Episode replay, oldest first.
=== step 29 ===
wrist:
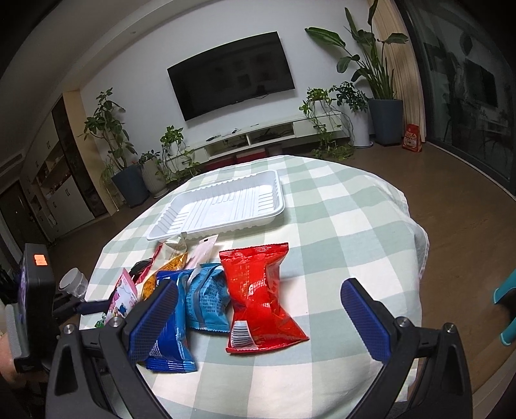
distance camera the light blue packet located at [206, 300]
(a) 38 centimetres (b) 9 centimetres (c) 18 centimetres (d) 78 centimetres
(c)
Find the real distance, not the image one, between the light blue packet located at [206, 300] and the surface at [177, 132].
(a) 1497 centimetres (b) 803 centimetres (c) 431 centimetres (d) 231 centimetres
(d)
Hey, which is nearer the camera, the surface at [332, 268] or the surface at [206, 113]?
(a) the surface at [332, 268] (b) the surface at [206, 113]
(a)
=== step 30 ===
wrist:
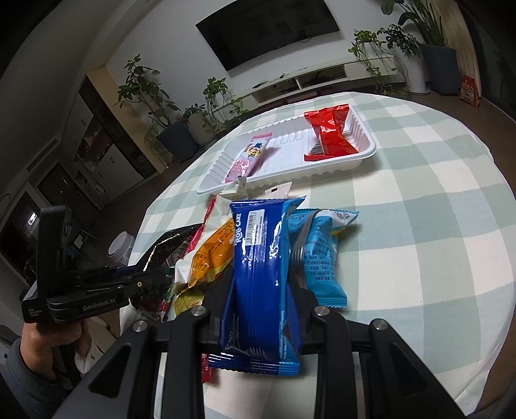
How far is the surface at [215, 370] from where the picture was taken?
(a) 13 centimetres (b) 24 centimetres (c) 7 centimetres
(a)
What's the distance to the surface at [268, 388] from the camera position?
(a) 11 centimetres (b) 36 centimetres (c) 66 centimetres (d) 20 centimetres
(a)
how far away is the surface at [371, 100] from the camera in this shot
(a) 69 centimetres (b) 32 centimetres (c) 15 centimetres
(b)
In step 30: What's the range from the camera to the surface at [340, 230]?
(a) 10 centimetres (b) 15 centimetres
(b)
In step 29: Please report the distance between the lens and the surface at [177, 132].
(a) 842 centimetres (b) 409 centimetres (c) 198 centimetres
(c)
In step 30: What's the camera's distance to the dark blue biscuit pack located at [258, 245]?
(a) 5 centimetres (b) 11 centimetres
(b)
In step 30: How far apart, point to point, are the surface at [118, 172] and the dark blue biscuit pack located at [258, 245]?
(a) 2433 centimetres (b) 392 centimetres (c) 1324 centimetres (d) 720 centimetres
(b)
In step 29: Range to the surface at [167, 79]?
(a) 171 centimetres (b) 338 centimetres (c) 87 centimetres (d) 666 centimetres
(a)
